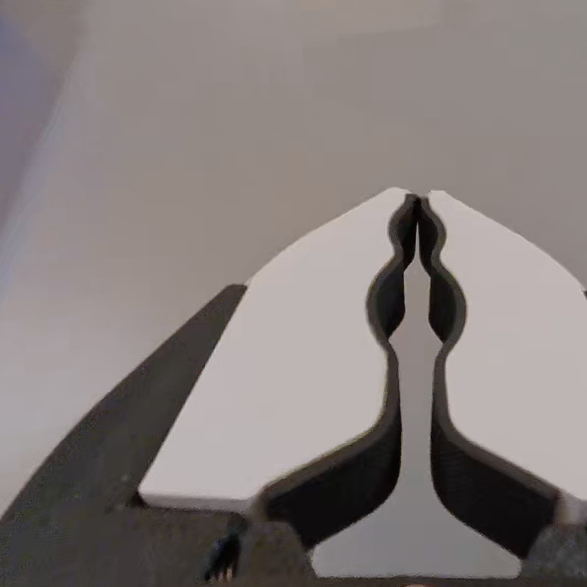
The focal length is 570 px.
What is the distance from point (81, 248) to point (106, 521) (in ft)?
0.72

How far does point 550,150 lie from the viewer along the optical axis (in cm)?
23.7

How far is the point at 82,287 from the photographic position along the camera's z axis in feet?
0.87

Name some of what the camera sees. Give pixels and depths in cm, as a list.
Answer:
- smooth grey table (482, 58): 27.3 cm

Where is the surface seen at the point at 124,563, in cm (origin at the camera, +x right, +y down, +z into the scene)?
(-1.5, 2.7, 6.7)

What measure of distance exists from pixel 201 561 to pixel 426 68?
0.27 m

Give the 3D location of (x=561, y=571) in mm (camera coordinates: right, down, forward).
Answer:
(27, 28, 55)

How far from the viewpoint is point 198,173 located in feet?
0.93

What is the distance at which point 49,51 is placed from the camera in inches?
13.86

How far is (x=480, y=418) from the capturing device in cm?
7.2

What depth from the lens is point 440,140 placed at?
256mm

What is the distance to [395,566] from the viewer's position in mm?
183

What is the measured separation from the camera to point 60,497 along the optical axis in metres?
0.07
